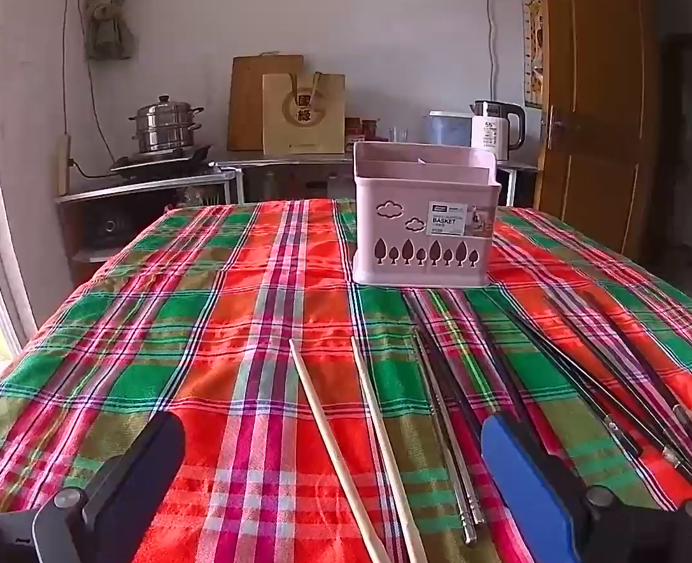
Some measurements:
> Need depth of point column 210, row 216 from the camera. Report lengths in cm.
Around 64.1 cm.
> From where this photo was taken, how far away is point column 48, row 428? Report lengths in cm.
Around 19.1 cm.
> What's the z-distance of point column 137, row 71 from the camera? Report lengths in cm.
Around 142.5 cm.
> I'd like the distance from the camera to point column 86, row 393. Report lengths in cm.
Around 22.8 cm.
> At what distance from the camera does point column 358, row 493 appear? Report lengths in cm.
Around 17.4 cm.
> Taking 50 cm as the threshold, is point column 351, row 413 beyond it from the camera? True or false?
False.
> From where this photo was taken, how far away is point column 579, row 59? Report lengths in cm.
Around 118.8 cm.
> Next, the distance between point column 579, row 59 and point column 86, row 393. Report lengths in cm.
Around 178.4 cm.
